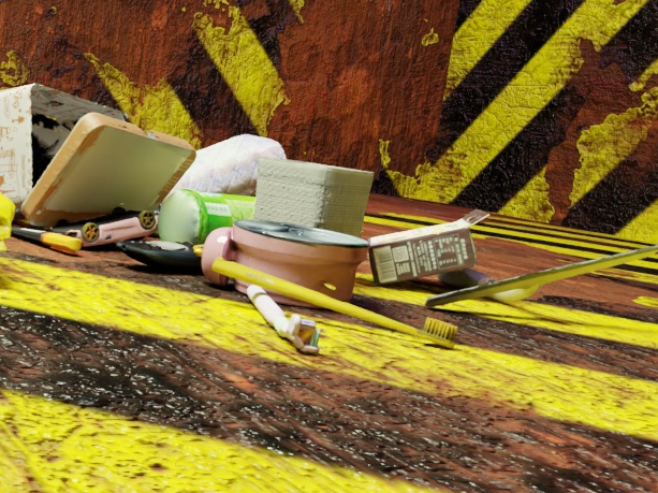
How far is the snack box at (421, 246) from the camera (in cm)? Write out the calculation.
Edge pixels: (369, 246), (488, 215)
Physical span ≈ 13.1 cm
Span in the image = √((488 - 369)² + (246 - 215)²) = 123 px
Focal length ≈ 980 px
Depth = focal length · physical span / span in the image = 980 · 13.1 / 123 = 104.4 cm
